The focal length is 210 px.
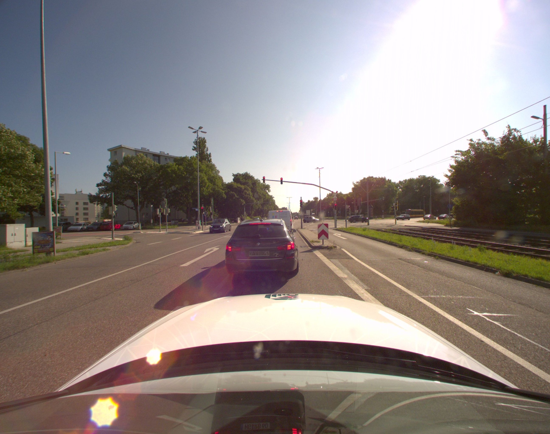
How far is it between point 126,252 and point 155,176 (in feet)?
146

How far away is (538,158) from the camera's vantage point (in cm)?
1817

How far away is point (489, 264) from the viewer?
5.89 m

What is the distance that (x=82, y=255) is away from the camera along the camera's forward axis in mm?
9593

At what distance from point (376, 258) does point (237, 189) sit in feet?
175

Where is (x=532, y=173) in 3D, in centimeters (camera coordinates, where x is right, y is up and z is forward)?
(2300, 383, 1867)

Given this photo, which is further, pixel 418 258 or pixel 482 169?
pixel 482 169

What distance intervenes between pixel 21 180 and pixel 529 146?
4952 centimetres

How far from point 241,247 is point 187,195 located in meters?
52.7

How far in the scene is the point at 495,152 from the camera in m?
21.3

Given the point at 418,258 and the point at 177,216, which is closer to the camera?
the point at 418,258

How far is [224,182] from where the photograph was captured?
6068 cm

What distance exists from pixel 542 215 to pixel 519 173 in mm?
4207

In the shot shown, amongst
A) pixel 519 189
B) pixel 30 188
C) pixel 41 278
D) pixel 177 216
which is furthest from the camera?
pixel 177 216

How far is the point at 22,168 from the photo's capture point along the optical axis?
18847mm

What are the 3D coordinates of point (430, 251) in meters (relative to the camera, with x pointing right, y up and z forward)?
(6.06, -1.43, 8.22)

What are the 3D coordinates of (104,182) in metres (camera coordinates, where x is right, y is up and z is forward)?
(-38.92, 7.31, 45.99)

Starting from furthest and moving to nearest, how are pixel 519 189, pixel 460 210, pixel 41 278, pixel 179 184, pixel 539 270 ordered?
pixel 179 184 → pixel 460 210 → pixel 519 189 → pixel 41 278 → pixel 539 270

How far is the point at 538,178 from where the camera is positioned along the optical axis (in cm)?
1848

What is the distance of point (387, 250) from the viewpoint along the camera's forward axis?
8924mm

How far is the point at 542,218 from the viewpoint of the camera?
61.8 ft

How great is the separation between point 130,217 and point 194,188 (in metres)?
30.5
